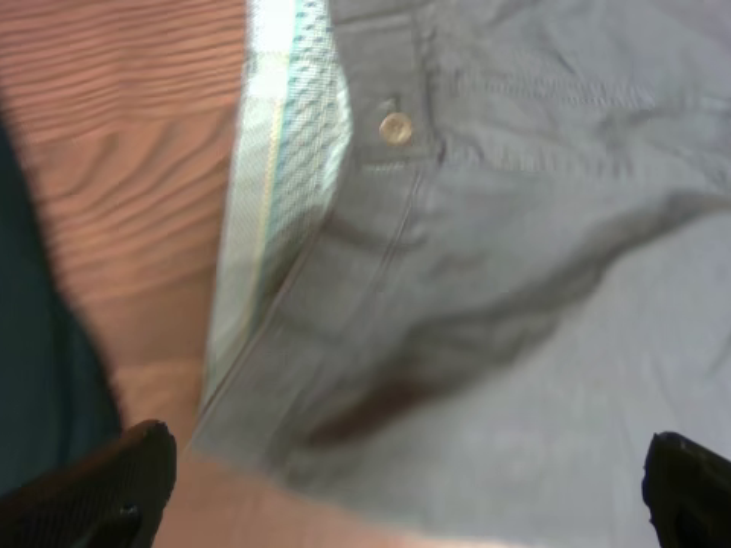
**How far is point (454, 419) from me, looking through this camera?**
28.2 cm.

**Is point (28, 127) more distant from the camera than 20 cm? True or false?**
True.

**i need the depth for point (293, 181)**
25.7 cm.

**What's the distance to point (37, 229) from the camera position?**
27.1 cm.

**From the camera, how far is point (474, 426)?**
28.2 cm.

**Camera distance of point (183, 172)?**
26.0 cm.

